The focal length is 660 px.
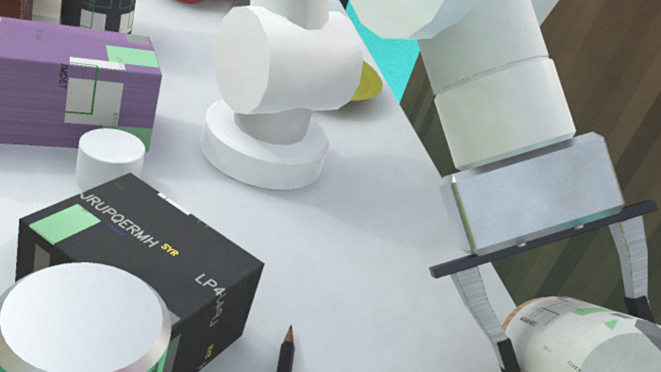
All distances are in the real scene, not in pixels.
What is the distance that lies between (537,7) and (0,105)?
0.396m

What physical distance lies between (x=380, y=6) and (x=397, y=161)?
334 mm

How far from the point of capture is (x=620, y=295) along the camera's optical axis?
26.89 inches

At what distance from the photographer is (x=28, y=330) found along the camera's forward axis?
0.234 metres

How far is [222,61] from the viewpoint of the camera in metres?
0.564

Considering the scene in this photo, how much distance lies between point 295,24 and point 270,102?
6.7 centimetres

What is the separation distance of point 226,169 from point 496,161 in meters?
0.272

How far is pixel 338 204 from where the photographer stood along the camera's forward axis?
59.3 cm

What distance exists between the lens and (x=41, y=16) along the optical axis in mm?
732

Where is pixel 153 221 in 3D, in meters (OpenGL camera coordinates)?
(-0.107, -0.021, -0.396)

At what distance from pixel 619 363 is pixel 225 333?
21.8 centimetres

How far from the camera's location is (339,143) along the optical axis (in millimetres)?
690

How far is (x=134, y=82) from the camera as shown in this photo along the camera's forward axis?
0.527 meters

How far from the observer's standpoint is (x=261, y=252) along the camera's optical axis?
1.655 feet

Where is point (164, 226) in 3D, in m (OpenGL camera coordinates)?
(-0.100, -0.024, -0.396)

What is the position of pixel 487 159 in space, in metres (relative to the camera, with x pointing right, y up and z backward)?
(0.085, 0.015, -0.358)

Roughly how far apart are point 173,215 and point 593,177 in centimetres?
24.8

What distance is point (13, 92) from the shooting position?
0.498m
